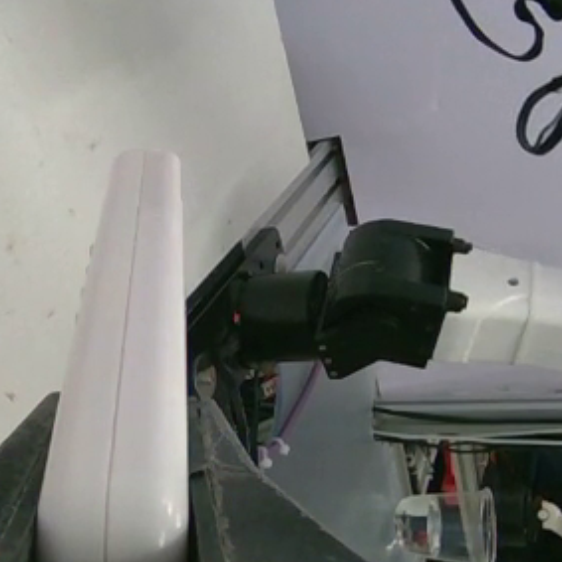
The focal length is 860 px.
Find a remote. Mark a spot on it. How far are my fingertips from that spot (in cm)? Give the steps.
Where the fingertips would meet: pixel (134, 410), depth ≈ 14.9 cm
Remote: pixel (118, 320), depth ≈ 12.4 cm
Ahead = object depth − fingertip depth = 12.4 − 14.9 = -2.5 cm
Right of the fingertips ≈ -0.1 cm
Down from the fingertips ≈ -1.6 cm
Straight-line distance = √(ahead² + right² + down²) = √((-2.5)² + (-0.1)² + (-1.6)²) = 3.0 cm
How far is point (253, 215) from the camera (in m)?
0.659
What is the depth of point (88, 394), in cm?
10.8
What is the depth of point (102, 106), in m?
0.478
